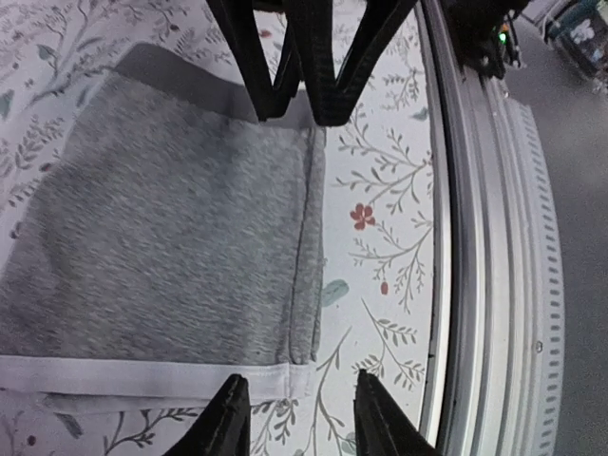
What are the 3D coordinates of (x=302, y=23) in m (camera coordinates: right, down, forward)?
(0.000, -0.067, 0.094)

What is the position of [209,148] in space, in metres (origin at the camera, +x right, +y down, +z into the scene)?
(-0.059, -0.048, 0.198)

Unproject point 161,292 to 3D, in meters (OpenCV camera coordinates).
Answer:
(-0.075, 0.037, 0.161)

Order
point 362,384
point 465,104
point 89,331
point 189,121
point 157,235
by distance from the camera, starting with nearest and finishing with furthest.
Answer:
point 362,384 < point 89,331 < point 157,235 < point 189,121 < point 465,104

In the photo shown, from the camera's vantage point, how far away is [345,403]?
0.17 meters

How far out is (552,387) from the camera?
205 millimetres

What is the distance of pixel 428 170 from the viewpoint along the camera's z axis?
0.24 meters

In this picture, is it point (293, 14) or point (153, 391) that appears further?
point (153, 391)

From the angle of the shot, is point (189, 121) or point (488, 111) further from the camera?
point (488, 111)

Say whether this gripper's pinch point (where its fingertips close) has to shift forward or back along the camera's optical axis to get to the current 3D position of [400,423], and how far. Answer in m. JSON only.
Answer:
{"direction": "back", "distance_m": 0.030}

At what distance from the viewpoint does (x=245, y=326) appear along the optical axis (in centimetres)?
17.0

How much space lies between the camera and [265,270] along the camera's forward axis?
18.4cm

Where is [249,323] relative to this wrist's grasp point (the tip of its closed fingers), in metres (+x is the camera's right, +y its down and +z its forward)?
(-0.029, 0.003, 0.077)

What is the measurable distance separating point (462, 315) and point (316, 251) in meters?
0.12

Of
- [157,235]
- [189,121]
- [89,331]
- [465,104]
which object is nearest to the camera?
[89,331]

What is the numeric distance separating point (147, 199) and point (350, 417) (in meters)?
0.18

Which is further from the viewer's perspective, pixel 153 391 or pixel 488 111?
pixel 488 111

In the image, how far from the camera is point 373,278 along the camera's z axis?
200 mm

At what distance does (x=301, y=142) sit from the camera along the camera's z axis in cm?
21.9

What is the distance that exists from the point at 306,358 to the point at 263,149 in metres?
0.13

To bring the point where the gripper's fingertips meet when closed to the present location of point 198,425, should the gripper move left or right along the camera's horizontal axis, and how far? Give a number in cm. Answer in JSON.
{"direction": "left", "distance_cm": 2.4}

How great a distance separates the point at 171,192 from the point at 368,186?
13.0cm

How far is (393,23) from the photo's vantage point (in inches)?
4.28

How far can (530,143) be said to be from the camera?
294mm

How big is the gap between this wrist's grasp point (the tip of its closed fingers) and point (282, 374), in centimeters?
8.2

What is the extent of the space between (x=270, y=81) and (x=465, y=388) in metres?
0.23

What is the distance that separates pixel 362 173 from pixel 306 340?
0.12 m
